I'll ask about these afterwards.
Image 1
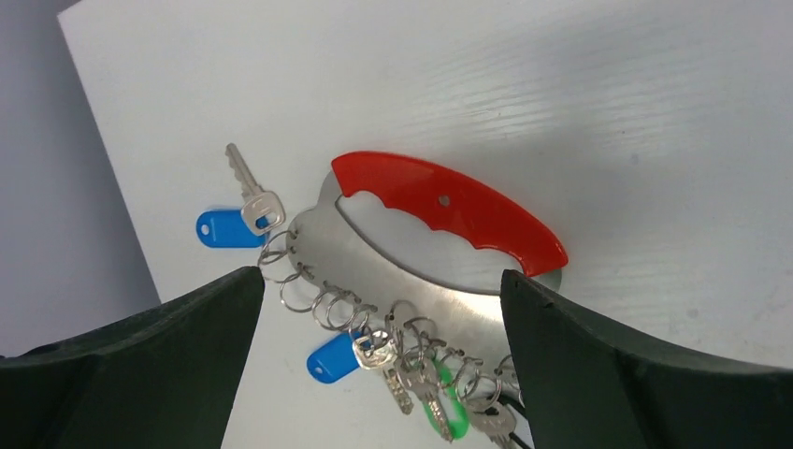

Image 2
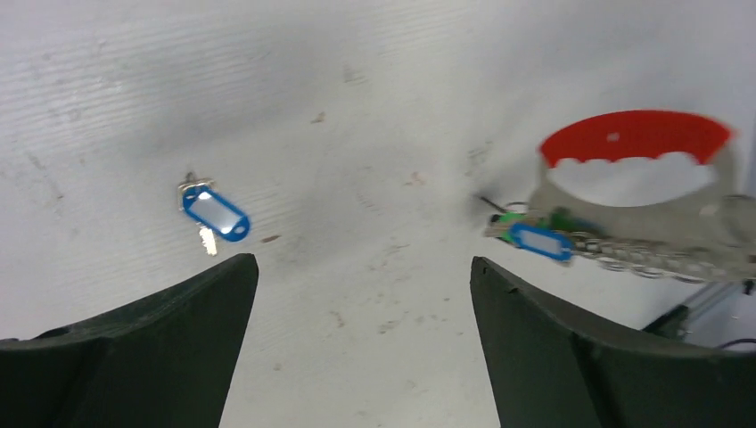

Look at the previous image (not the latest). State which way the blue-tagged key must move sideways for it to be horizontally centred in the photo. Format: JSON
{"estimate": "right"}

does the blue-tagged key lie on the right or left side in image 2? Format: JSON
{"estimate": "right"}

